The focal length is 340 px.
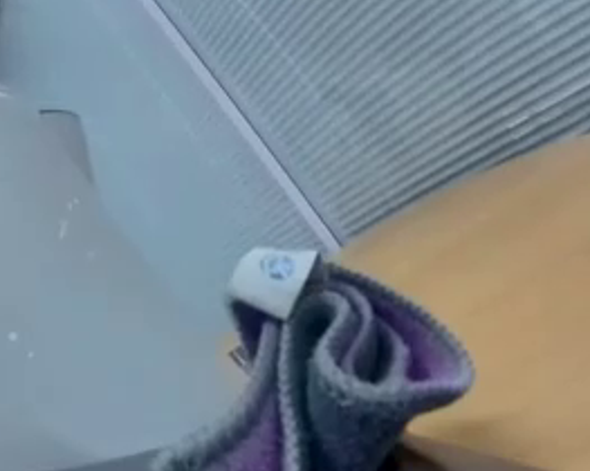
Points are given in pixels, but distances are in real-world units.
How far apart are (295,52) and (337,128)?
6.93 inches

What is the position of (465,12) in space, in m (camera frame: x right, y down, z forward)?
(0.269, -0.370, 0.461)

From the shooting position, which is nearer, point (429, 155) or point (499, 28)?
point (499, 28)

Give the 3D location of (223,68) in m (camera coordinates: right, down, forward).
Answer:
(-0.167, -0.381, 0.735)

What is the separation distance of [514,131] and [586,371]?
1.670 ft

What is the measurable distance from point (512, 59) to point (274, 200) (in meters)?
0.58

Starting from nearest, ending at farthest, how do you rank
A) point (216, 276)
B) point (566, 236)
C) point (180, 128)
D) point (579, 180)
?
1. point (566, 236)
2. point (579, 180)
3. point (180, 128)
4. point (216, 276)

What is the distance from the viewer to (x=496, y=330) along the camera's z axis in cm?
19.4

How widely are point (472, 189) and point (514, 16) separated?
0.29 m

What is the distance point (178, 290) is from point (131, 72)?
755 mm

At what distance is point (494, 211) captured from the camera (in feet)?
1.19

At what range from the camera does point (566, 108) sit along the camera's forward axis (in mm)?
441

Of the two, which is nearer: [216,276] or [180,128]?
[180,128]

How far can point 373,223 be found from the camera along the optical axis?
0.73 metres

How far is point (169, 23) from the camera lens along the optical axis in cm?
73.6

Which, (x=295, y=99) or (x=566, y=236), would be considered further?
(x=295, y=99)

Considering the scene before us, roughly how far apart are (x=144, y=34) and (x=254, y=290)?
0.96m

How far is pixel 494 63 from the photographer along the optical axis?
47.4 cm

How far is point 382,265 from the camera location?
460 millimetres

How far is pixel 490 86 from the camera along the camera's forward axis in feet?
1.62

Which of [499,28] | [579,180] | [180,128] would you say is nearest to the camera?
[579,180]

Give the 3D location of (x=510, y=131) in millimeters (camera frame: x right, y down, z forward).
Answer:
(365, -185, 506)

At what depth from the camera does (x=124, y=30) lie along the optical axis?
2.682 feet
